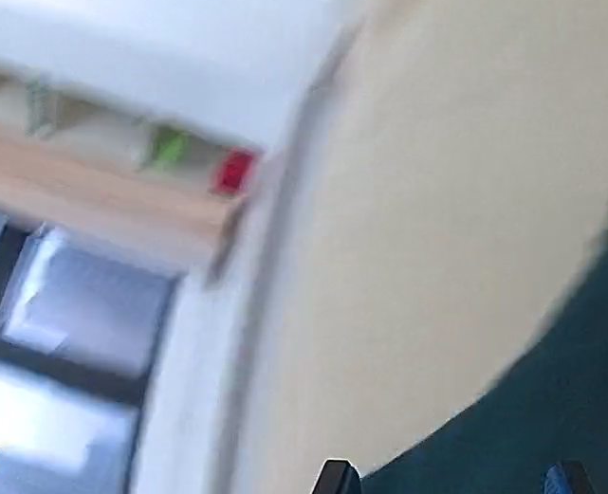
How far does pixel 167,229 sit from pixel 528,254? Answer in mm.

2243

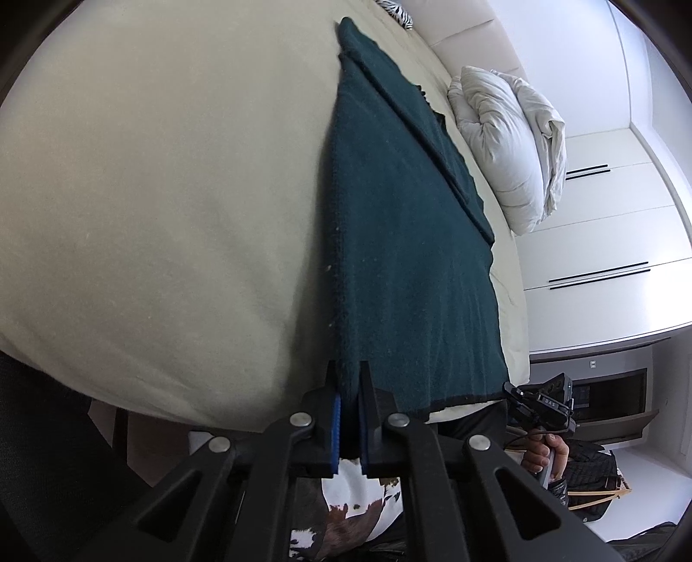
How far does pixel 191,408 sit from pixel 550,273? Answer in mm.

2230

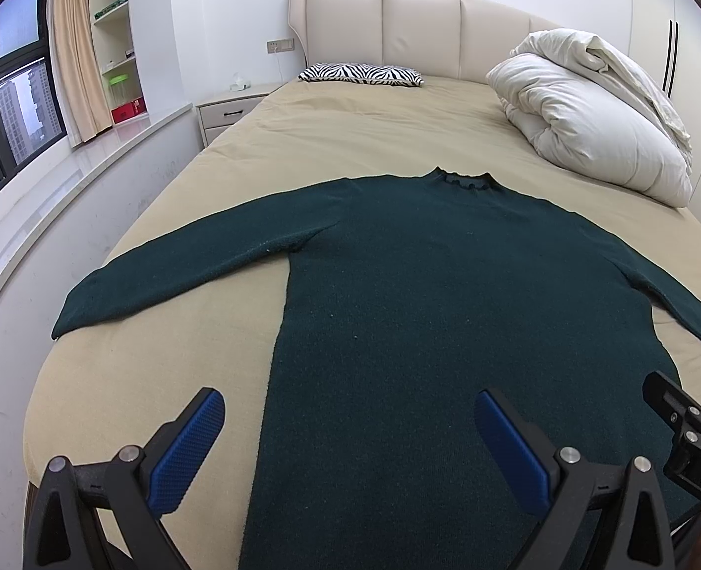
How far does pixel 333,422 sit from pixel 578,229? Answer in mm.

431

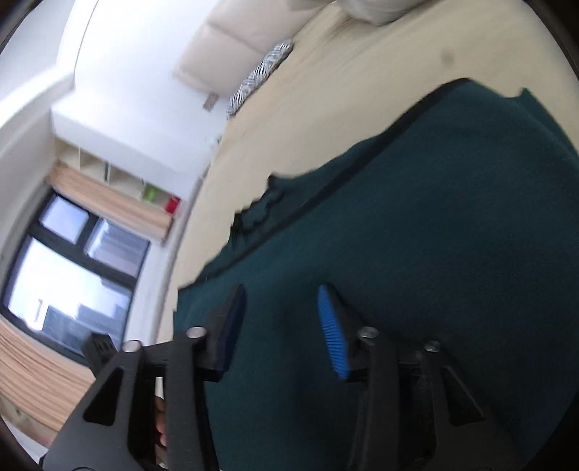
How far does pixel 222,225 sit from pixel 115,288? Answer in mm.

2365

